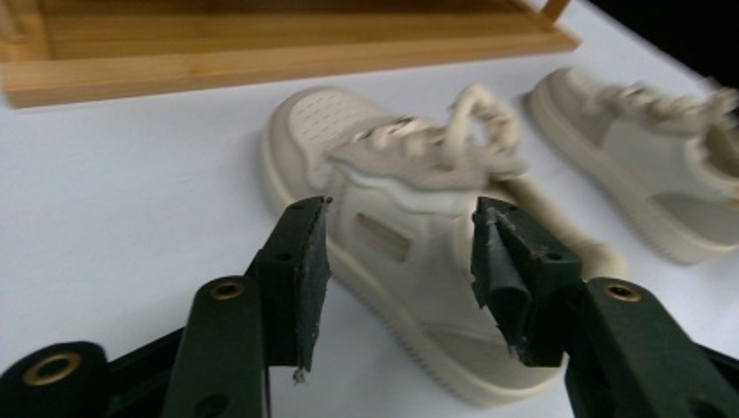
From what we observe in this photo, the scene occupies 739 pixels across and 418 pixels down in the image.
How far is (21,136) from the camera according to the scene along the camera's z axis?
0.531ft

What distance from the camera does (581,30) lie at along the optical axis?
0.455m

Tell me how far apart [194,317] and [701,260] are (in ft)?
0.975

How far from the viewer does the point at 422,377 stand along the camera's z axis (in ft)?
0.487

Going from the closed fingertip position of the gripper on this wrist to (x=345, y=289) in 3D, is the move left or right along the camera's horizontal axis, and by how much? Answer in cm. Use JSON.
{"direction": "left", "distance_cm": 2.0}

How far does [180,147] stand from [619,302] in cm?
18.4

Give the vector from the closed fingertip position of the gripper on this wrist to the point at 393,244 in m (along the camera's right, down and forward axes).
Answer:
(-0.001, 0.007, 0.032)

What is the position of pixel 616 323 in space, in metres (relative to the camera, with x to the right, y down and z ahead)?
(0.040, 0.018, 0.060)

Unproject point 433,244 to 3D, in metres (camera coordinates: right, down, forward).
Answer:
(0.022, 0.012, 0.126)

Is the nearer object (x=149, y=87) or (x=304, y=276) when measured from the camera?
(x=304, y=276)

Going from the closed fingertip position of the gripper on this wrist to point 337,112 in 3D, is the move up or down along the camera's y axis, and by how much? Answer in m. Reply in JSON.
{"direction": "up", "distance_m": 0.052}

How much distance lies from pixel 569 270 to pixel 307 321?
0.053m

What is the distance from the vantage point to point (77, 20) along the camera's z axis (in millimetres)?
210

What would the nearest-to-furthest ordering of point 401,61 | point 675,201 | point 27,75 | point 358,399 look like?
point 358,399 < point 27,75 < point 675,201 < point 401,61

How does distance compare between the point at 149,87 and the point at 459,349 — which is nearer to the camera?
the point at 459,349

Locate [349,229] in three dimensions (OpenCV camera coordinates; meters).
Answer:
(-0.007, 0.008, 0.146)

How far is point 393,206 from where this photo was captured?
14.2 centimetres

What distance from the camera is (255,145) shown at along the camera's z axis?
19.7cm

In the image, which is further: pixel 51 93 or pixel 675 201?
pixel 675 201

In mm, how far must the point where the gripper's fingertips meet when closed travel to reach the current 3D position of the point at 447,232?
20

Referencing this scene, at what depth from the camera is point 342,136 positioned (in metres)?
0.167

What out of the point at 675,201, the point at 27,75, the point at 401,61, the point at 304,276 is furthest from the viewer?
the point at 401,61

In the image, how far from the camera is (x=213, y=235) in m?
0.159

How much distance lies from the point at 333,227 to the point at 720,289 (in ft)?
0.829

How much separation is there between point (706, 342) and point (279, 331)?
0.804 ft

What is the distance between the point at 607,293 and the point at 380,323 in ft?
0.337

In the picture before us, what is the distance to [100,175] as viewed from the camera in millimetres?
161
